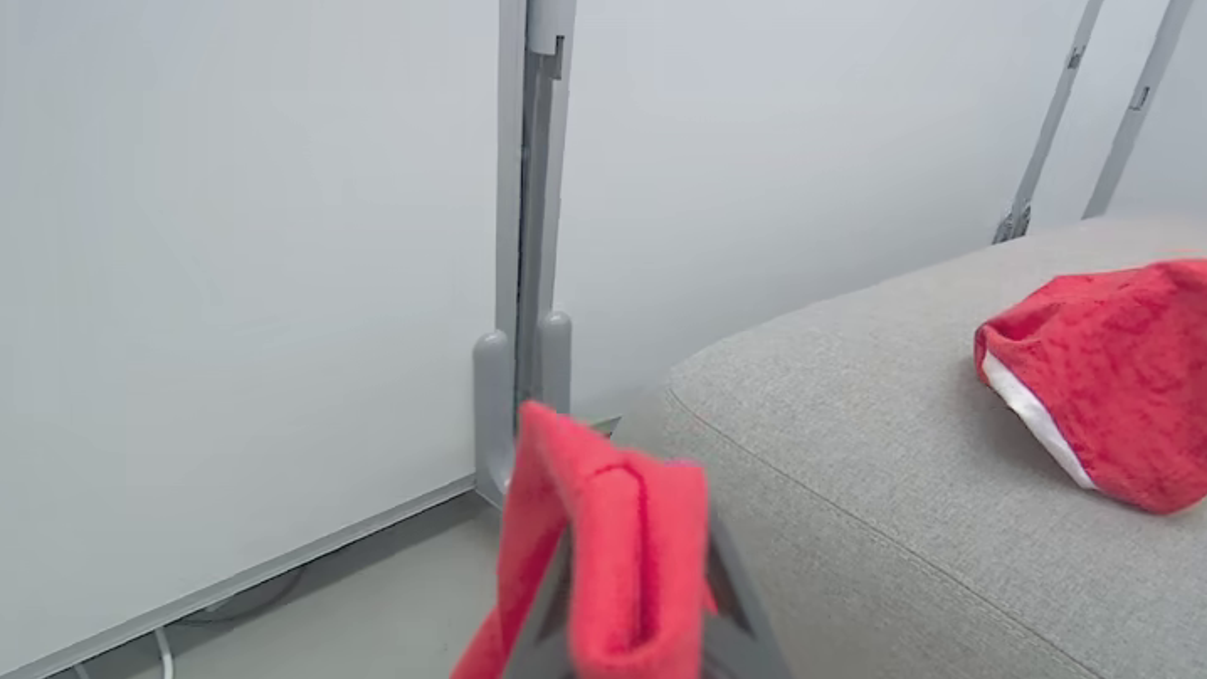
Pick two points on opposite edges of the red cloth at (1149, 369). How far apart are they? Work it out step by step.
Actual span ≈ 13.4 cm
Edges: (1135, 269), (1170, 512)
Span in pixels = sqrt((1170 - 1135)^2 + (512 - 269)^2) = 246 px
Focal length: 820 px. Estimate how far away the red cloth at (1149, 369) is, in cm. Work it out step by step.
Depth = focal length * actual span / span in pixels = 820 * 13.4 / 246 = 44.7 cm
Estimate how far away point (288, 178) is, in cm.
58.9
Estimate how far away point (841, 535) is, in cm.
45.9
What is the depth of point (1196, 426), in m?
0.42
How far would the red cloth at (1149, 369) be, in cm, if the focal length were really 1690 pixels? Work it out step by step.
Depth = focal length * actual span / span in pixels = 1690 * 13.4 / 246 = 92.1 cm
